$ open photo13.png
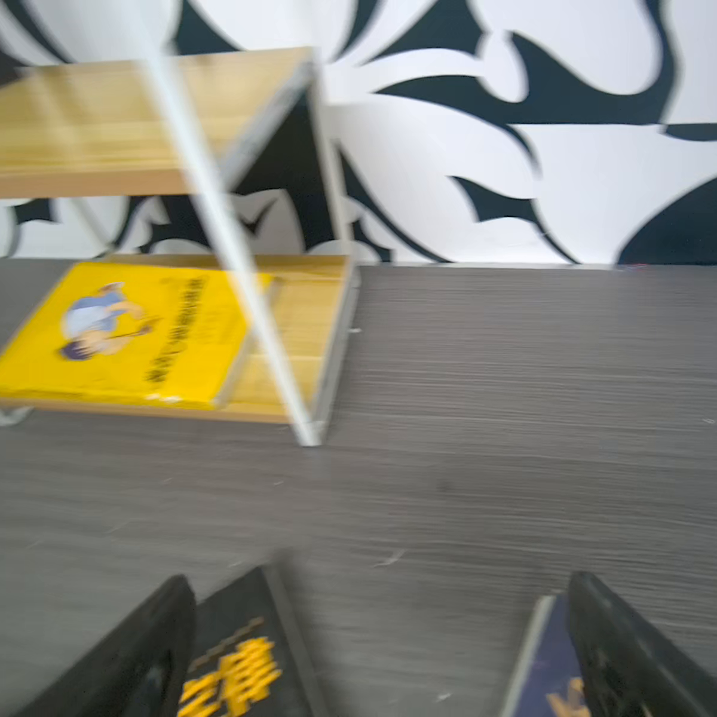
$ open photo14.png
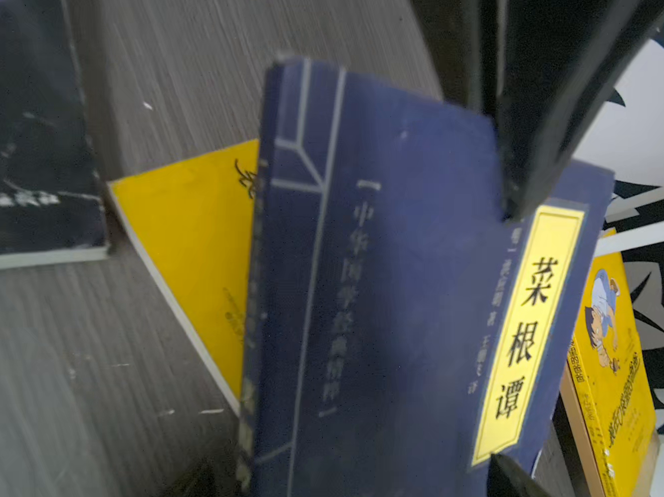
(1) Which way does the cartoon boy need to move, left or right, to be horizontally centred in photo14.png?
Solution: Left.
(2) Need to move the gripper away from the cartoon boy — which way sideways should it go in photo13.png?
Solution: Right.
